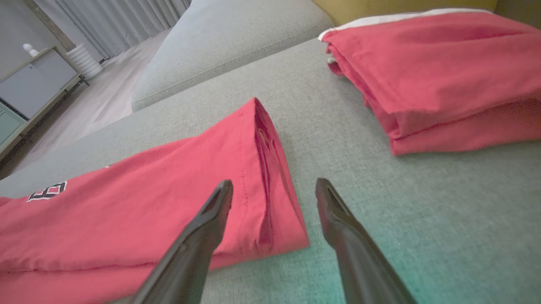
Tell me the distance between the camera and point x=335, y=269. Report lengths in centimetres.
Answer: Around 11.0 cm.
Estimate the distance from the camera to point x=303, y=74. Report lengths in centimetres.
Answer: Around 23.5 cm.
Depth difference? point x=329, y=93 vs. point x=353, y=170. Report lengths in centimetres.
Answer: Around 5.6 cm.
What's the depth of point x=280, y=62 in this frame in centimetres?
Answer: Around 28.3 cm.
Tell me the distance between the camera and point x=152, y=52. Report lengths in centimetres.
Answer: Around 230.6 cm.
